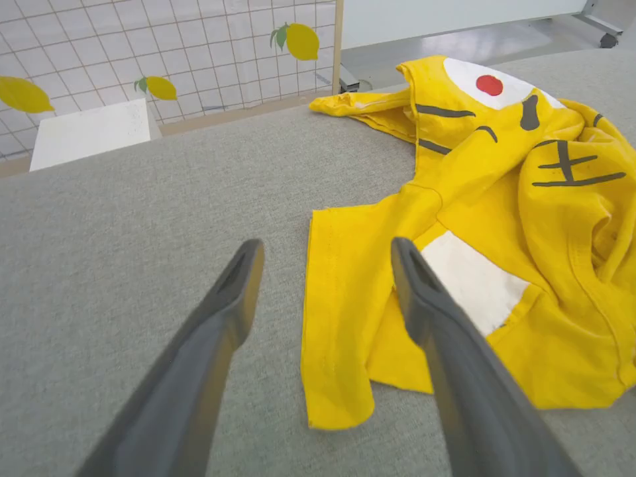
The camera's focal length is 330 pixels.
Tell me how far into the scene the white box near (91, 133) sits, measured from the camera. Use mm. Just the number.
620
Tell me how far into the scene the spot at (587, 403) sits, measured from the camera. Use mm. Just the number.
151
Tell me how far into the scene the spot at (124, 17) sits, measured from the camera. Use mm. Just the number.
558
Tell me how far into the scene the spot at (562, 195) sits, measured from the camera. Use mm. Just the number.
195
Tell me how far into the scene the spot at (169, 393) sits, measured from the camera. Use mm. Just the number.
60
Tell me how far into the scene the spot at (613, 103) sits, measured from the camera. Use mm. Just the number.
322
